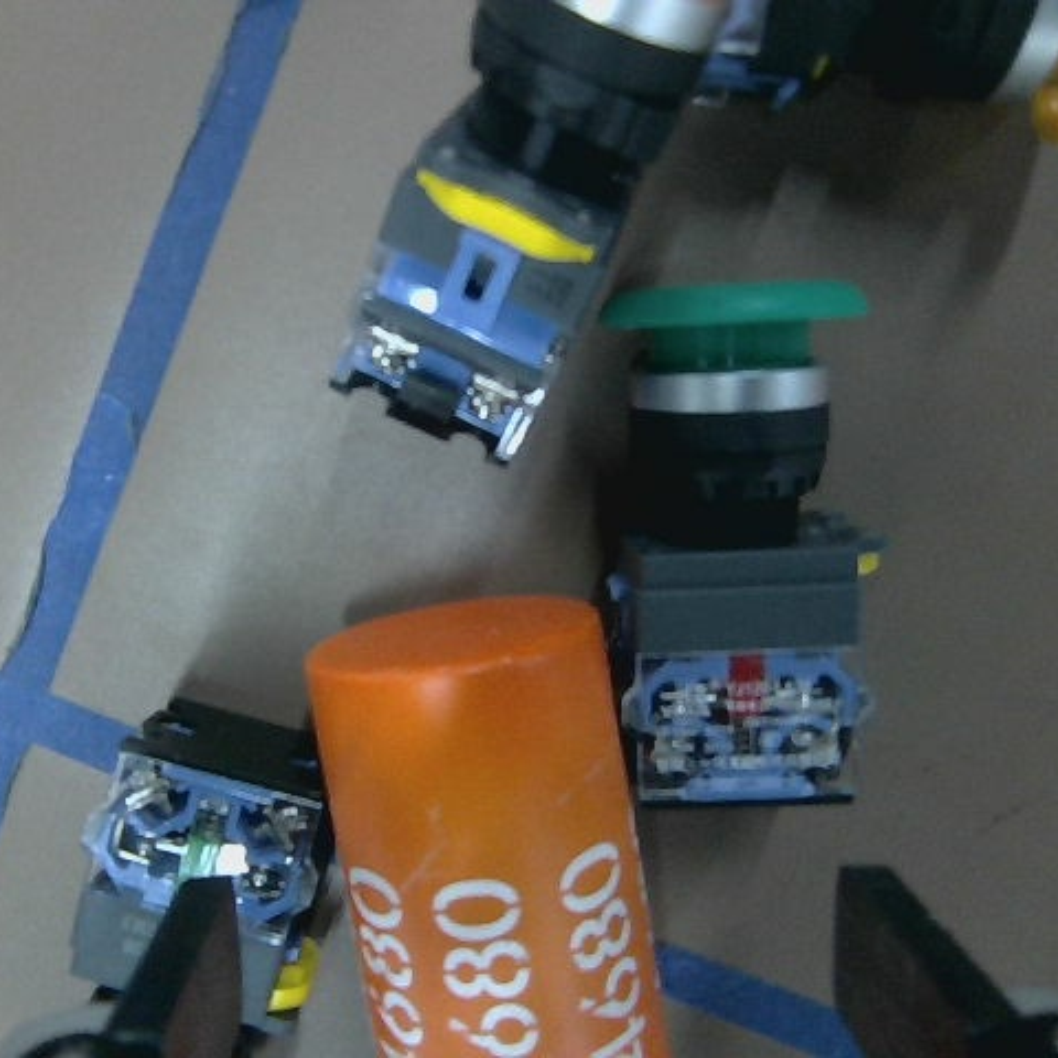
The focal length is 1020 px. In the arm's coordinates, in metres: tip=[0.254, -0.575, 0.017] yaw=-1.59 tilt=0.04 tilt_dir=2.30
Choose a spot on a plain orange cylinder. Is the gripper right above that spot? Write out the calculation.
Plain orange cylinder: at (466, 715)
Spot straight below the gripper: (527, 898)
Gap right in the image ≈ -0.010 m
Gap up in the image ≈ 0.037 m
Image right, in the arm's axes = (cos(yaw), sin(yaw)) = (cos(-1.59), sin(-1.59)) = (-0.019, -1.000)
Image up, in the arm's axes = (-sin(yaw), cos(yaw)) = (1.000, -0.019)
Move = gap right × image right + gap up × image up = -0.010 × (-0.019, -1.000) + 0.037 × (1.000, -0.019) = (0.037, 0.009) m
Target = tip + move = (0.254, -0.575) + (0.037, 0.009) = (0.291, -0.566) m
Distance to move = √(0.037² + 0.009²) = 0.038 m
Lined up (within 0.02 m)? 0.038 ≥ 0.02, so no
